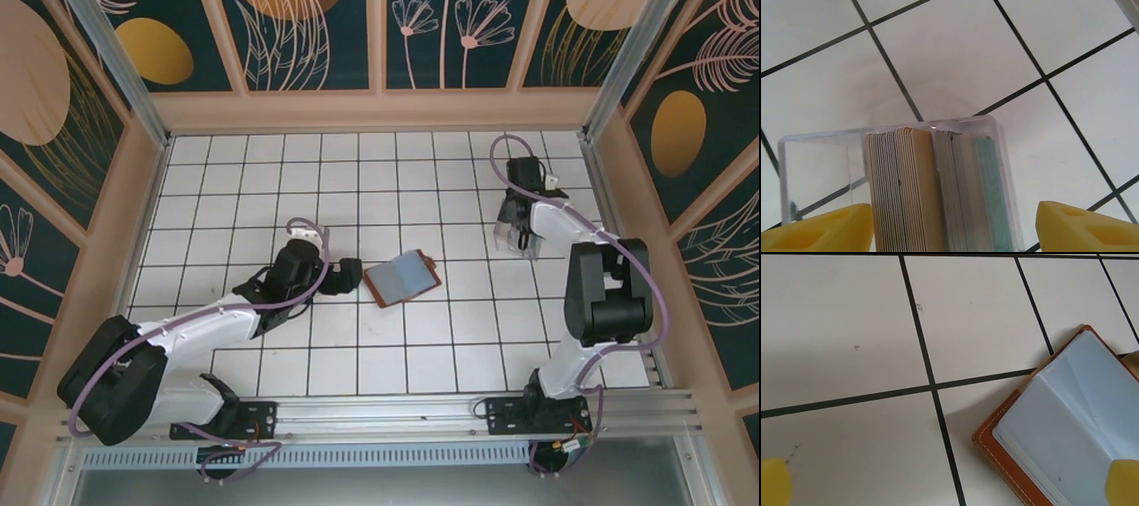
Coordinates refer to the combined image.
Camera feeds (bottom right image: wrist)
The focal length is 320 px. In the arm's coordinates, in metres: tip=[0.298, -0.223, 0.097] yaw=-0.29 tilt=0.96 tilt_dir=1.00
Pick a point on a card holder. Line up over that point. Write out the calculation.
Card holder: pixel (1084, 428)
Going straight down, the gripper lands at: (885, 489)
Offset right in the picture ≈ 0.127 m
Offset up in the picture ≈ 0.039 m
Picture right, in the arm's axes = (cos(yaw), sin(yaw)) = (cos(-0.29), sin(-0.29)) = (0.958, -0.286)
Picture up, in the arm's axes = (-sin(yaw), cos(yaw)) = (0.286, 0.958)
Move = offset right · picture right + offset up · picture up = 0.127 · (0.958, -0.286) + 0.039 · (0.286, 0.958) = (0.133, 0.001) m
Goal = tip + move = (0.298, -0.223) + (0.133, 0.001) = (0.431, -0.222) m
Distance to move = √(0.133² + 0.001²) = 0.133 m
Lined up to begin with (within 0.02 m)? 0.133 ≥ 0.02, so no
